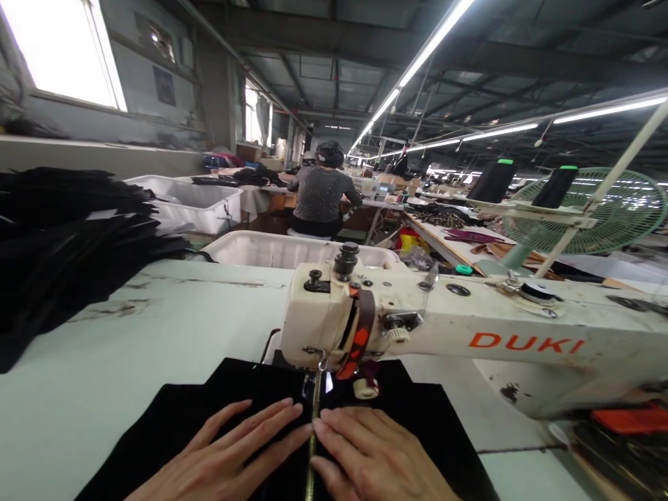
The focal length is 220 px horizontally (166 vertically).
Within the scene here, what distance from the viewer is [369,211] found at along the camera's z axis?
225.0 centimetres

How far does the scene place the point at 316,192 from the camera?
1.35 metres

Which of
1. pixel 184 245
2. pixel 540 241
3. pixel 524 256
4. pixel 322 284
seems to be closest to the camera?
pixel 322 284

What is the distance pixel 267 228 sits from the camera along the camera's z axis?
2250mm

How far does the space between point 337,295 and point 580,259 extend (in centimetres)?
262.6

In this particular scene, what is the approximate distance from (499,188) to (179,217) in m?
1.59

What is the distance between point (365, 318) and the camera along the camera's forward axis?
0.403 ft

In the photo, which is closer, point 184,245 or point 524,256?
point 184,245

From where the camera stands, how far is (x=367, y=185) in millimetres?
1812

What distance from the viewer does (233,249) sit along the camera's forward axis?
1.06m

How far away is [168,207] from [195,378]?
4.833ft

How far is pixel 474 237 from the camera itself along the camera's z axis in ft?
4.08

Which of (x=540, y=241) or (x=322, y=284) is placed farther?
(x=540, y=241)

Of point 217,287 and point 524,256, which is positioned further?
point 524,256

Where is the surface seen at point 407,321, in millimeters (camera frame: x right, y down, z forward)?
(56, 72, 163)

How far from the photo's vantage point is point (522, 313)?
0.18 metres

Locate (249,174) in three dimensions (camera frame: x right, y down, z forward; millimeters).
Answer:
(-688, -826, 1801)

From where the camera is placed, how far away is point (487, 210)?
45.6 cm

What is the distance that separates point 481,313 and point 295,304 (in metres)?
0.15

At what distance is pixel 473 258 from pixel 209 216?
4.818 feet

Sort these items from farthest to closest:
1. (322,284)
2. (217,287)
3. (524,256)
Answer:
1. (524,256)
2. (217,287)
3. (322,284)

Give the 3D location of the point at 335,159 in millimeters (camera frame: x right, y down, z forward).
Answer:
(11, -795, 1412)

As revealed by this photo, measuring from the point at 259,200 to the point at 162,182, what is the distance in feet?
2.21
